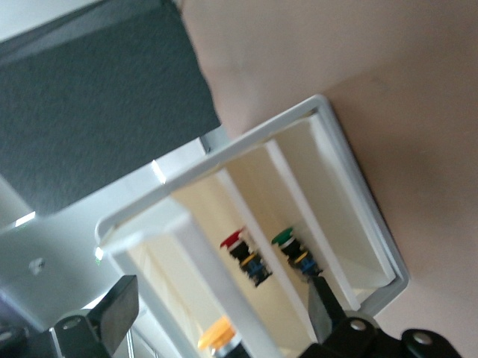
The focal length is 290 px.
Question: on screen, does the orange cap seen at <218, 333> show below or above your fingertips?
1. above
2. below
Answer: 2.

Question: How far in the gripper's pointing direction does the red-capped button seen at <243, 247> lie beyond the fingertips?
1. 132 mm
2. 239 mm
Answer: 2.

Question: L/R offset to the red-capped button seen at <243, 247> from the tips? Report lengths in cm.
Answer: Right 1.2 cm.

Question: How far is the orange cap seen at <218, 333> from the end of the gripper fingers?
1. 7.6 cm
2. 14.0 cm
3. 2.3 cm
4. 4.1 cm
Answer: 1.

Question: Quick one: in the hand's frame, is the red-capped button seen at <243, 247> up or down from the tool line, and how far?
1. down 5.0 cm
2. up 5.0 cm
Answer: 1.

